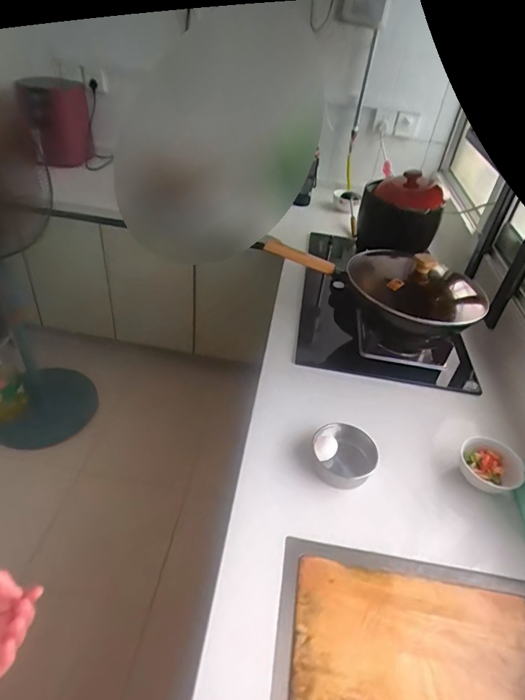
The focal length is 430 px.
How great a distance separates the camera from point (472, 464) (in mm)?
785

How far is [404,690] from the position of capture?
0.542 meters

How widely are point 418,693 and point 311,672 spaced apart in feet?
0.446

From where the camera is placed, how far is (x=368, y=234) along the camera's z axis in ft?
4.337

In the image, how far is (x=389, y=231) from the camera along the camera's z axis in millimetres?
1271

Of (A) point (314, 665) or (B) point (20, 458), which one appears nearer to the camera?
(A) point (314, 665)

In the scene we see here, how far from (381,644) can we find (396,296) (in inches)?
28.28

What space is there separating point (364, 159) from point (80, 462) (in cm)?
175.1

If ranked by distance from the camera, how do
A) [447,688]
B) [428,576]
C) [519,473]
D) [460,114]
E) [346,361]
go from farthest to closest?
[460,114]
[346,361]
[519,473]
[428,576]
[447,688]

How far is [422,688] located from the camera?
54.6 cm

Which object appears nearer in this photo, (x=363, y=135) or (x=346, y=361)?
(x=346, y=361)

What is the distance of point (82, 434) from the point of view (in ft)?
5.908

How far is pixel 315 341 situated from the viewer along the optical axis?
2125mm

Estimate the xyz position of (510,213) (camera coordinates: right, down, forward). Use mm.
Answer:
(704, -387, 1220)

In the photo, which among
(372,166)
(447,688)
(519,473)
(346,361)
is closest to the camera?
(447,688)

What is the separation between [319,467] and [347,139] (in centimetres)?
152.3

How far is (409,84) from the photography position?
1.670m

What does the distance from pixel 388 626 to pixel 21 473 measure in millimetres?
1637

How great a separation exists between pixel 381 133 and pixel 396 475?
1.534m

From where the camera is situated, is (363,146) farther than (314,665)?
Yes

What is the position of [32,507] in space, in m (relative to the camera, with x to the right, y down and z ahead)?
(-0.926, 0.635, 1.736)

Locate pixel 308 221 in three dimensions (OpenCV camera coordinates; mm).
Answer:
(196, -550, 1839)

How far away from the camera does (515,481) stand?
77.2 centimetres
